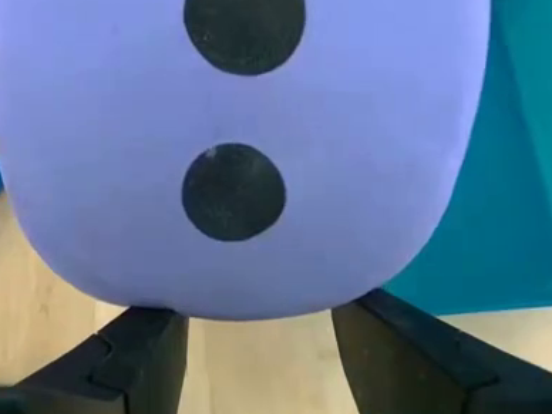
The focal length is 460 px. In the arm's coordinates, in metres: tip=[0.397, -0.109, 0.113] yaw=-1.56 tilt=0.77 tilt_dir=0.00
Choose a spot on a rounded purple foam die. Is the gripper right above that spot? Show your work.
Rounded purple foam die: at (235, 91)
Where the gripper would land: (258, 291)
Offset right in the image ≈ -0.008 m
Offset up in the image ≈ 0.017 m
Image right, in the arm's axes = (cos(yaw), sin(yaw)) = (cos(-1.56), sin(-1.56)) = (0.011, -1.000)
Image up, in the arm's axes = (-sin(yaw), cos(yaw)) = (1.000, 0.011)
Move = offset right · image right + offset up · image up = -0.008 · (0.011, -1.000) + 0.017 · (1.000, 0.011) = (0.017, 0.008) m
New position = tip + move = (0.397, -0.109) + (0.017, 0.008) = (0.414, -0.101) m
Length of the move = √(0.017² + 0.008²) = 0.019 m
Lined up (within 0.02 m)? 0.019 < 0.02, so yes
